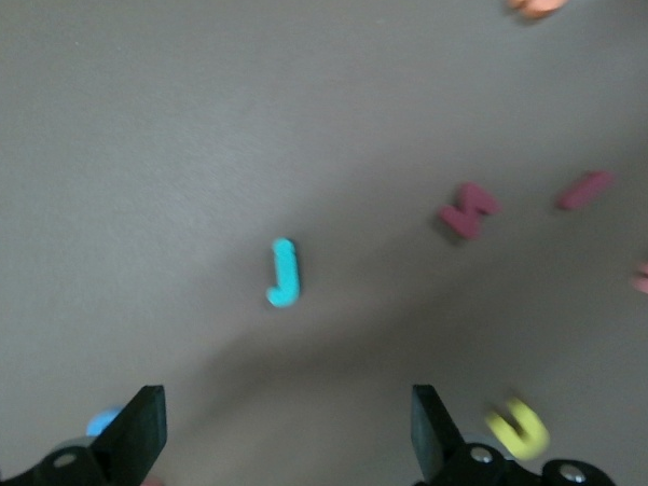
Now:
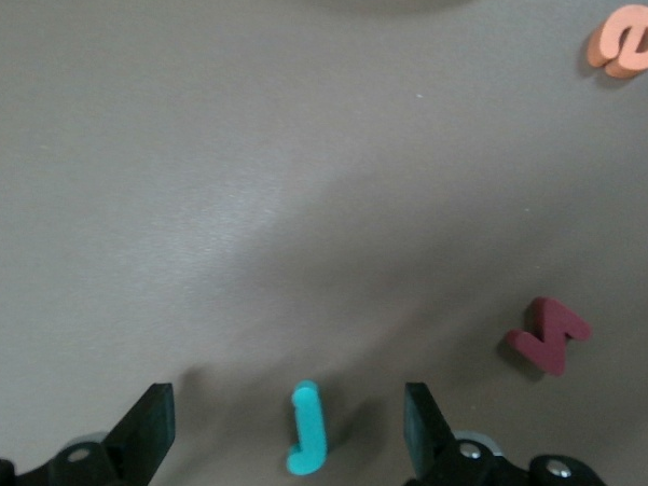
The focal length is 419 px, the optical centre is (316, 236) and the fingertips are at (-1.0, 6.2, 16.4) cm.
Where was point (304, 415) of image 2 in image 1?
[282, 261]
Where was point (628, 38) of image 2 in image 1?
out of view
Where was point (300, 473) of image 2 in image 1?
[280, 305]
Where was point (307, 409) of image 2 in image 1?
[285, 256]
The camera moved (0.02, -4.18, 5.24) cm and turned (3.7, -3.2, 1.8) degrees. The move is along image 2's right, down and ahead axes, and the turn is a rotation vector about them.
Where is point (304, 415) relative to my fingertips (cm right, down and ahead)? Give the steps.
In image 1: (282, 261)
Lens distortion: small
With the camera's turn undone = (282, 261) rotated by (-3.7, 3.2, -1.8) degrees = (307, 289)
Disparity in y = 289 − 415 = -126 px
Pixels from centre = 289 − 236 = 53 px
Depth = (focal length × move down − pixels from centre × move ahead) / disparity = (419 × (-4.18) − 53 × 5.24) / (-126) = (-1751.42 − 277.72) / (-126) = -2029.14 / (-126) = 16.1 cm
Right of the camera = (x − centre x) × depth / focal length = (304 − 316) × 16.1 / 419 = -0.5 cm
Down from the camera = (y − centre y) × depth / focal length = (415 − 236) × 16.1 / 419 = 6.9 cm
Offset = (right, down, depth) − fingertips = (-0.5, 6.9, 16.1) − (-1.0, 6.2, 16.4) = (0.5, 0.7, -0.3) cm
Would closing now pinch that exact spot? yes
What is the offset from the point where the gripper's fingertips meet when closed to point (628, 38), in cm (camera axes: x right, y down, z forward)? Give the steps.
In image 1: out of view, so can't triangulate
Depth ≈ 16.2 cm
Right of the camera = (x − centre x) × depth / focal length = (628 − 316) × 16.2 / 419 = 12.1 cm
Down from the camera = (y − centre y) × depth / focal length = (38 − 236) × 16.2 / 419 = -7.7 cm
Offset = (right, down, depth) − fingertips = (12.1, -7.7, 16.2) − (-1.0, 6.2, 16.4) = (13.1, -13.9, -0.2) cm
Would closing now pinch that exact spot? no
